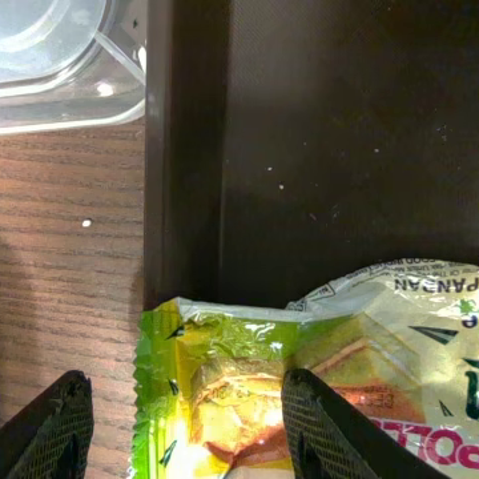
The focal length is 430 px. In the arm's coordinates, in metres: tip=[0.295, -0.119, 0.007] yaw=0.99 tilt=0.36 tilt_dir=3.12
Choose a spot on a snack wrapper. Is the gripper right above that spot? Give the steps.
Snack wrapper: at (459, 347)
Spot straight below the gripper: (178, 393)
Offset right in the picture ≈ 0.060 m
Offset up in the picture ≈ 0.011 m
Picture right, in the arm's axes = (cos(yaw), sin(yaw)) = (cos(0.99), sin(0.99)) = (0.549, 0.836)
Picture up, in the arm's axes = (-sin(yaw), cos(yaw)) = (-0.836, 0.549)
Move = offset right · picture right + offset up · picture up = 0.060 · (0.549, 0.836) + 0.011 · (-0.836, 0.549) = (0.024, 0.056) m
Target = tip + move = (0.295, -0.119) + (0.024, 0.056) = (0.319, -0.063) m
Length of the move = √(0.024² + 0.056²) = 0.061 m
Lined up (within 0.02 m)? 0.061 ≥ 0.02, so no
